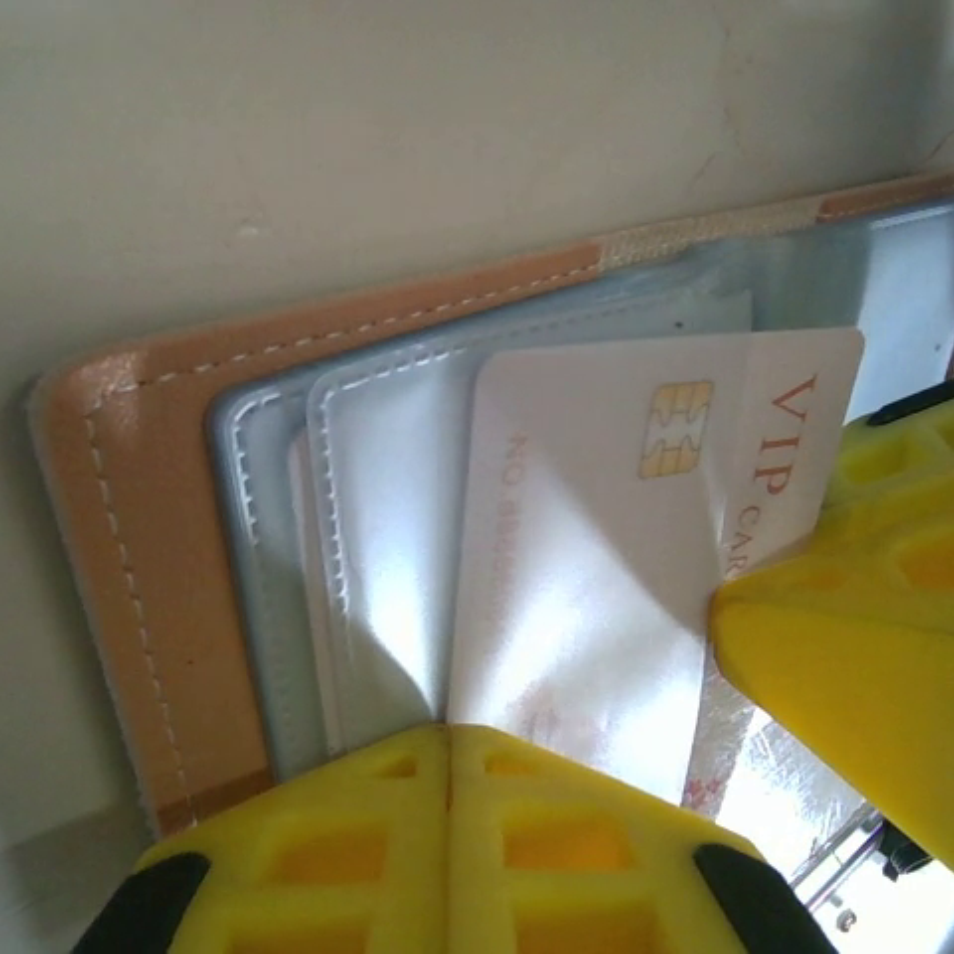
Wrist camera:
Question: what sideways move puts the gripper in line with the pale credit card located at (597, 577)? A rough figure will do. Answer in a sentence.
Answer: Seen from the wrist camera, the pale credit card located at (597, 577) is offset from the fingertips by 17 mm to the right.

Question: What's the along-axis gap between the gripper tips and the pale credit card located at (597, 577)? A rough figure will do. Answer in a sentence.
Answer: Moving straight along its axis, the tool tip reaches the level of the pale credit card located at (597, 577) after 10 mm.

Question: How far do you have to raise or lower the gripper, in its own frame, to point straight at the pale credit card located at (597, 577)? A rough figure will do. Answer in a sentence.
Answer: In the tool frame, the up-or-down offset from the tool line to the pale credit card located at (597, 577) is 20 mm up.

